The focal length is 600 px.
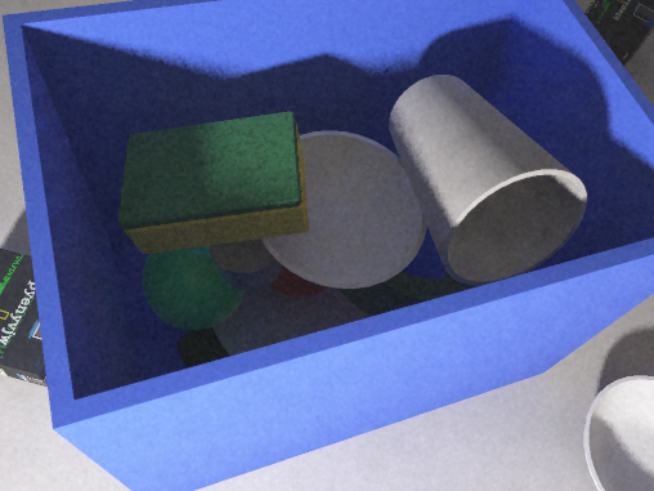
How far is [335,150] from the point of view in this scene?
14.26 inches

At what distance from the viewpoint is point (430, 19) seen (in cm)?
36.7

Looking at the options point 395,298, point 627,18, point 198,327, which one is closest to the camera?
point 395,298

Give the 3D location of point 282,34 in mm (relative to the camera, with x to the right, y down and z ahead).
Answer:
(-25, -120, 339)

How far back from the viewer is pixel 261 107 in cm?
38.7

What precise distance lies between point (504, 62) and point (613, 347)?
0.247m

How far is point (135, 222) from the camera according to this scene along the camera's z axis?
0.952ft

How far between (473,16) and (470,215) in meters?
0.134

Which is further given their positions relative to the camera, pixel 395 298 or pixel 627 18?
pixel 627 18

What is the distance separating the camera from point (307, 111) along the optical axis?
1.327ft

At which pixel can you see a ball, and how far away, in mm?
[188, 289], 366 mm

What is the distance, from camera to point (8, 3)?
0.591 meters

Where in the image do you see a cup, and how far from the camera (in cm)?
[471, 165], 27.5 cm

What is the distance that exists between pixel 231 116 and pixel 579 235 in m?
0.234

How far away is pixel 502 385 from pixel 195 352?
23.0 centimetres

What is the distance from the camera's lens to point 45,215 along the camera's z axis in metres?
0.236

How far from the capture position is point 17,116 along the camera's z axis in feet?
0.845

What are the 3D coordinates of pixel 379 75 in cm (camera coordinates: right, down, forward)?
(3.5, -11.3, 39.6)
